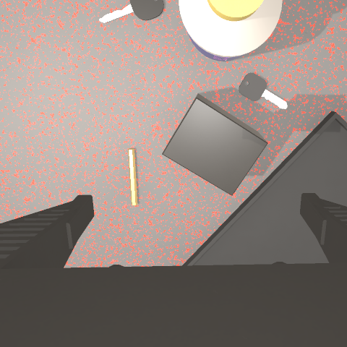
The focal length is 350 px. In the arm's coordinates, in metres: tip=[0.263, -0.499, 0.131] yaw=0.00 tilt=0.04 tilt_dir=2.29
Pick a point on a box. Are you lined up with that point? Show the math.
Box: pixel (214, 145)
Spot straight below the gripper: (202, 144)
Gap right in the image ≈ 0.010 m
Gap up in the image ≈ -0.001 m
Image right, in the arm's axes = (cos(yaw), sin(yaw)) = (cos(0.00), sin(0.00)) = (1.000, 0.000)
Image up, in the arm's axes = (-sin(yaw), cos(yaw)) = (0.000, 1.000)
Move = gap right × image right + gap up × image up = 0.010 × (1.000, 0.000) + (-0.001) × (0.000, 1.000) = (0.010, -0.001) m
New position = tip + move = (0.263, -0.499) + (0.010, -0.001) = (0.273, -0.500) m
Distance to move = √(0.010² + (-0.001)²) = 0.010 m
Lined up (within 0.02 m)? 0.010 < 0.02, so yes
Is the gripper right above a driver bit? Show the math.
Driver bit: pixel (132, 176)
Spot straight below the gripper: (202, 144)
Gap right in the image ≈ -0.067 m
Gap up in the image ≈ -0.042 m
Image right, in the arm's axes = (cos(yaw), sin(yaw)) = (cos(0.00), sin(0.00)) = (1.000, 0.000)
Image up, in the arm's axes = (-sin(yaw), cos(yaw)) = (0.000, 1.000)
Move = gap right × image right + gap up × image up = -0.067 × (1.000, 0.000) + (-0.042) × (0.000, 1.000) = (-0.067, -0.042) m
New position = tip + move = (0.263, -0.499) + (-0.067, -0.042) = (0.196, -0.541) m
Distance to move = √((-0.067)² + (-0.042)²) = 0.079 m
Lined up (within 0.02 m)? 0.079 ≥ 0.02, so no
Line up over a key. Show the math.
Key: pixel (259, 90)
Spot straight below the gripper: (202, 144)
Gap right in the image ≈ 0.051 m
Gap up in the image ≈ 0.039 m
Image right, in the arm's axes = (cos(yaw), sin(yaw)) = (cos(0.00), sin(0.00)) = (1.000, 0.000)
Image up, in the arm's axes = (-sin(yaw), cos(yaw)) = (0.000, 1.000)
Move = gap right × image right + gap up × image up = 0.051 × (1.000, 0.000) + 0.039 × (0.000, 1.000) = (0.051, 0.039) m
New position = tip + move = (0.263, -0.499) + (0.051, 0.039) = (0.314, -0.460) m
Distance to move = √(0.051² + 0.039²) = 0.064 m
Already lined up (within 0.02 m)? 0.064 ≥ 0.02, so no
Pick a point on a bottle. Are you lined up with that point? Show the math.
Bottle: pixel (229, 29)
Spot straight below the gripper: (202, 144)
Gap right in the image ≈ 0.016 m
Gap up in the image ≈ 0.077 m
Image right, in the arm's axes = (cos(yaw), sin(yaw)) = (cos(0.00), sin(0.00)) = (1.000, 0.000)
Image up, in the arm's axes = (-sin(yaw), cos(yaw)) = (0.000, 1.000)
Move = gap right × image right + gap up × image up = 0.016 × (1.000, 0.000) + 0.077 × (0.000, 1.000) = (0.016, 0.077) m
New position = tip + move = (0.263, -0.499) + (0.016, 0.077) = (0.279, -0.422) m
Distance to move = √(0.016² + 0.077²) = 0.079 m
Lined up (within 0.02 m)? 0.079 ≥ 0.02, so no
